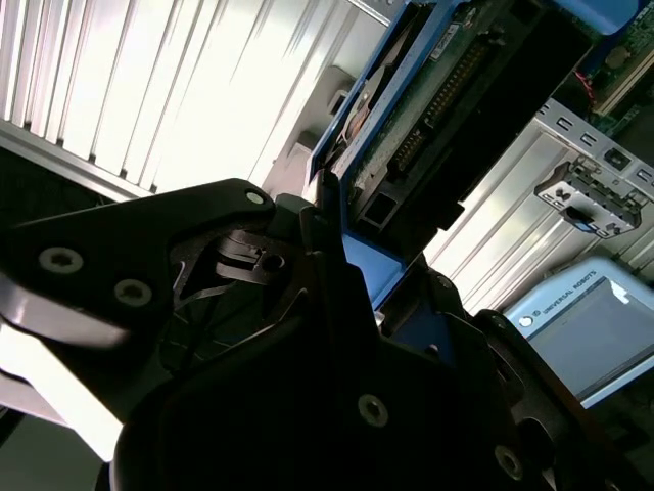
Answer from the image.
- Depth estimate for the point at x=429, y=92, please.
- 4.7 inches
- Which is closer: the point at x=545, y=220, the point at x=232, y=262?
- the point at x=232, y=262
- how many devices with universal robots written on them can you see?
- there's just one.
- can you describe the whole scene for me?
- a black robot gripper reaches in from the bottom towards a blue-framed piece of electronics with a connector and green board. behind it is a ribbed silver metal surface, with a metal bracket and a few other parts lying around. on the right there's a light blue device with a screen, and more green circuitry sits in the top corner.
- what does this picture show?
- a black gripper close to some blue-framed electronics over a ribbed metal work surface.
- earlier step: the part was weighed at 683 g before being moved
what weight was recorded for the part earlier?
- 683 g
